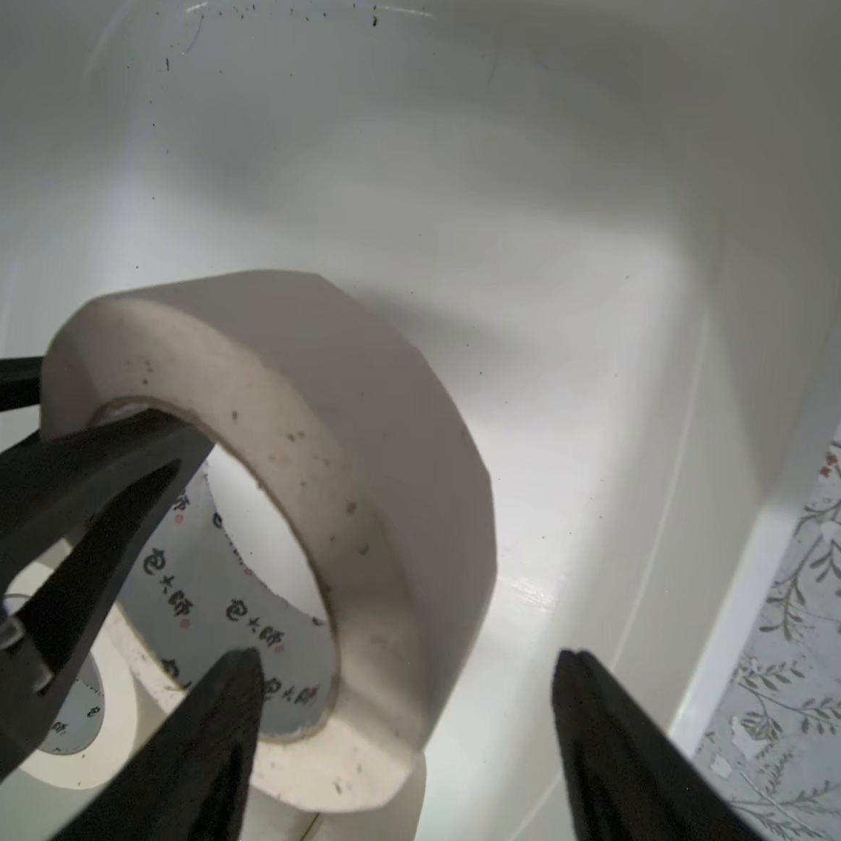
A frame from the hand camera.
Poking the cream-beige masking-tape roll near (x=253, y=353) so it moves away from the image's vertical centre line: left or right side?
[A] right [B] left
A
Sweeping sideways from the photo's centre, which direction gets you to the edge without ever passing the cream-beige masking-tape roll near (x=253, y=353), left or right?
[A] right [B] left
A
Would the shallow cream-white plastic storage tub near (x=603, y=176) get closer to the centre if the camera's view shifted left?
[A] yes [B] no
B
